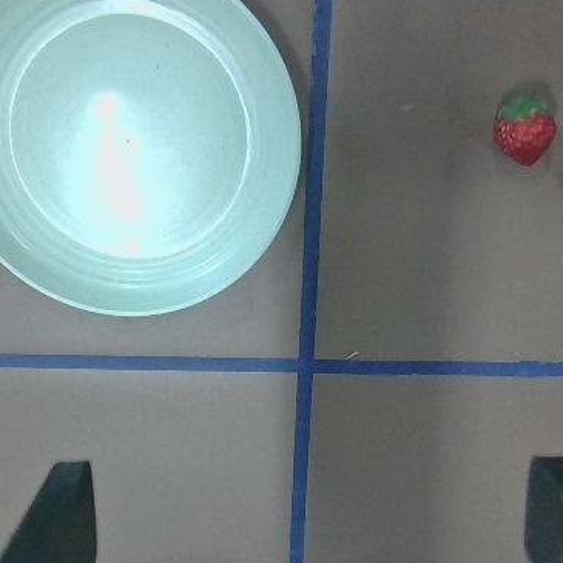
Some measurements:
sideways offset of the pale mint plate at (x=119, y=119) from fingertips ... 4 in to the left
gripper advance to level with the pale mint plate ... 11 in
